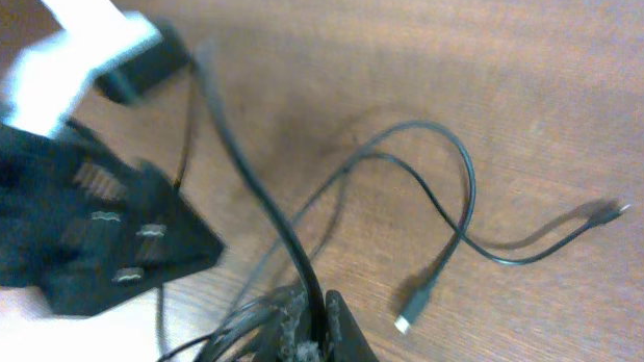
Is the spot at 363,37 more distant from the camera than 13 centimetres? yes
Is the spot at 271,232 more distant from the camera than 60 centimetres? no
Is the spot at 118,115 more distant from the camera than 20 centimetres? yes
